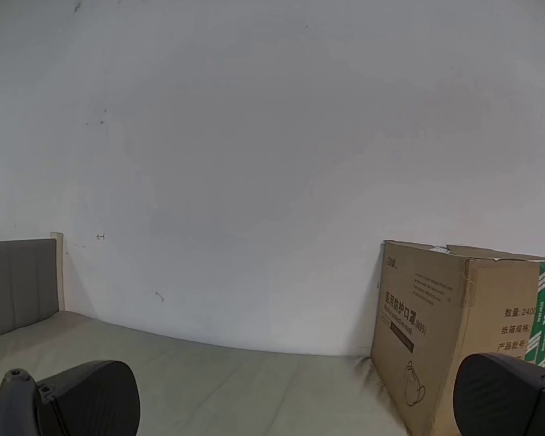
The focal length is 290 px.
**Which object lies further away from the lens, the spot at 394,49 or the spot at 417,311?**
spot at 394,49

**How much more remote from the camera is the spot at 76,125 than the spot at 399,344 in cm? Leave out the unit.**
43.7

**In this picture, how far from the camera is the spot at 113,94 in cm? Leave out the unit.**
119.9

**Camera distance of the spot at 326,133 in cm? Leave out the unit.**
110.9

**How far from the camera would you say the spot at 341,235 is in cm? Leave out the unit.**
109.8

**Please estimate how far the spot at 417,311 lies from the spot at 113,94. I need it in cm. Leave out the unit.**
156.4

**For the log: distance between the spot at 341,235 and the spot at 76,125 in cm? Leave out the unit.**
140.6

